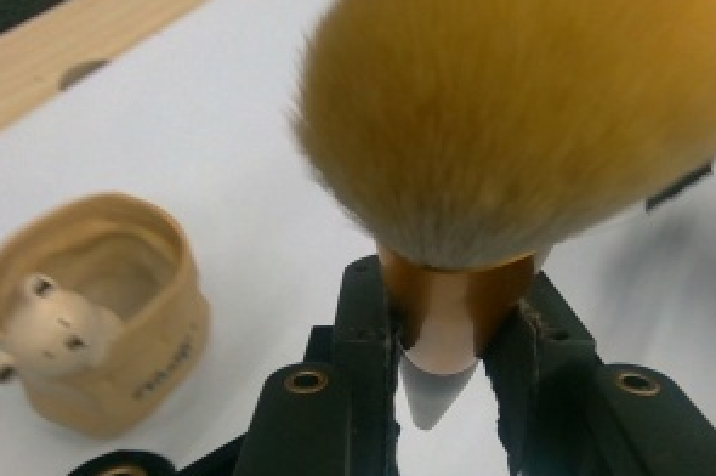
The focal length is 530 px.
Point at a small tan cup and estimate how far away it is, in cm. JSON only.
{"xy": [91, 304], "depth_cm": 17.7}
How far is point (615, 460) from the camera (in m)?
0.063
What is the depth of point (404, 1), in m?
0.053
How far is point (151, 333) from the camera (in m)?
0.203
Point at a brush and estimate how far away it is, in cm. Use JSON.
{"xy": [520, 95], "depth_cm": 5.2}
